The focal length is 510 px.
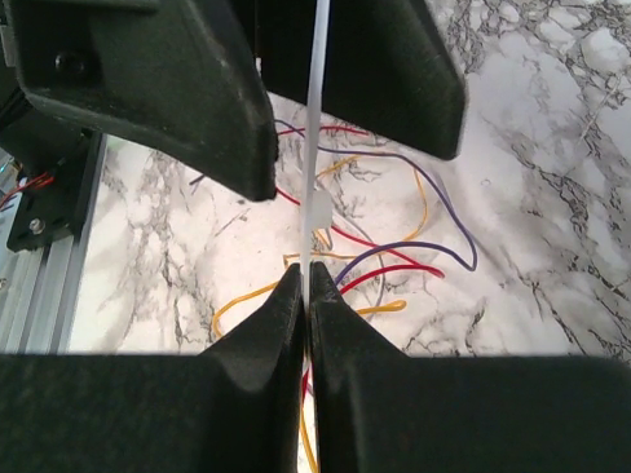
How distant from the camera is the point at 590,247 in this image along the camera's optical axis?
0.773 ft

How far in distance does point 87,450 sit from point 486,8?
392mm

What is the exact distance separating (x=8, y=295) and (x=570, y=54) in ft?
1.384

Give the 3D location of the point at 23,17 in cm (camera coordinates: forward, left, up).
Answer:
(10.2, 6.0, 4.5)

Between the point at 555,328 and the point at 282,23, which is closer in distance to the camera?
the point at 282,23

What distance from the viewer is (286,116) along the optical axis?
370 millimetres

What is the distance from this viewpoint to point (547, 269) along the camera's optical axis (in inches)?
9.37

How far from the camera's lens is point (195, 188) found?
36.5cm

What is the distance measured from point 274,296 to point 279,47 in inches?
2.42

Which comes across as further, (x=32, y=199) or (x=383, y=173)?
(x=32, y=199)

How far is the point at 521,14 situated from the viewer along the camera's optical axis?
0.337 metres

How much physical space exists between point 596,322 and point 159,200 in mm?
289

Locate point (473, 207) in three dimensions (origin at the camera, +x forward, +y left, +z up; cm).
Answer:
(27.0, -8.5, 1.6)

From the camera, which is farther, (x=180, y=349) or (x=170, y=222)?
(x=170, y=222)

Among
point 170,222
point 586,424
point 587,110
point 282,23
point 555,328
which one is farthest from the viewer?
point 170,222

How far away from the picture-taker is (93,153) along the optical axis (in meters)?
0.435

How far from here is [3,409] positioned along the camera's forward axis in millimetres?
32

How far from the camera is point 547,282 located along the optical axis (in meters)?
0.235

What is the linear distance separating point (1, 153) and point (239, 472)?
0.557 metres

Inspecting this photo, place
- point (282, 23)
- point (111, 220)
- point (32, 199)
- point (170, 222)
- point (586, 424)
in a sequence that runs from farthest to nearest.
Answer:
point (32, 199) → point (111, 220) → point (170, 222) → point (282, 23) → point (586, 424)

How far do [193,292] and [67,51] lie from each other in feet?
0.722

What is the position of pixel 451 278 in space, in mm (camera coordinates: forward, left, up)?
(254, -68, -21)

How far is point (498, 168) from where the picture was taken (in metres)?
0.278
